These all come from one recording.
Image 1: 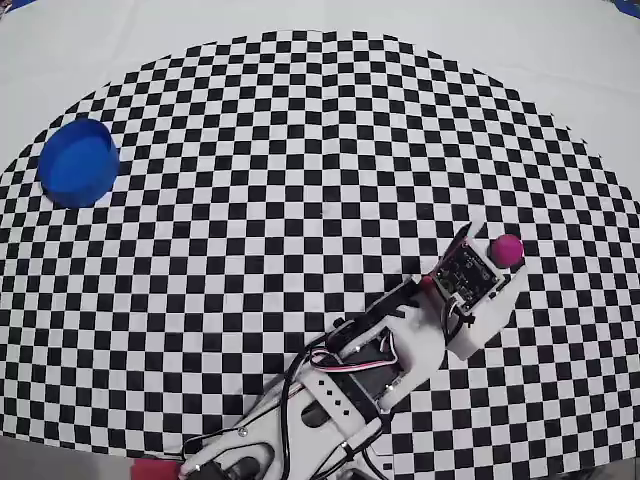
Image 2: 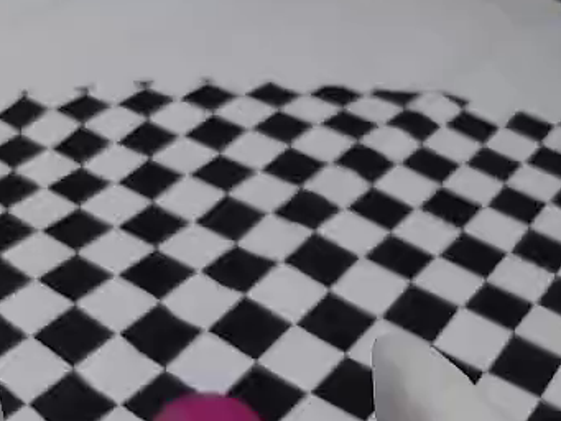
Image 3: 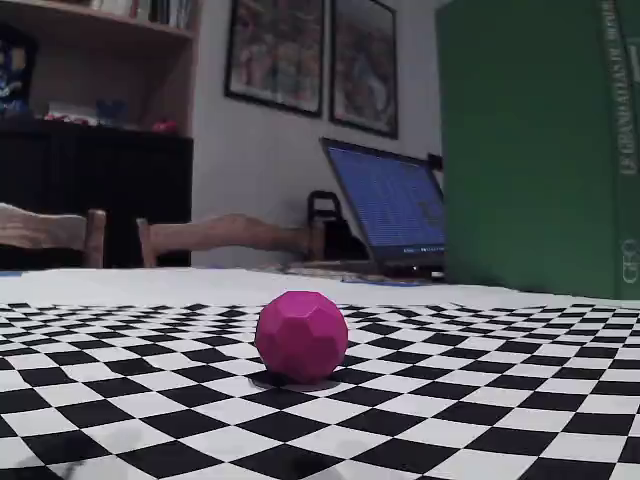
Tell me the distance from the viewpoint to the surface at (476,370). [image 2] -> 10.8 inches
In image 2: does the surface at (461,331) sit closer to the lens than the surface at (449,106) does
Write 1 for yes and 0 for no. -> 1
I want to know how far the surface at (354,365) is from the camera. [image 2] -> 10.8 inches
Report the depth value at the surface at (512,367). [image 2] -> 10.9 inches
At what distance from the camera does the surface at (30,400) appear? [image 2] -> 10.0 inches
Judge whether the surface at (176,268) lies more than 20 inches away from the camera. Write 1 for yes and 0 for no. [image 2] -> 0
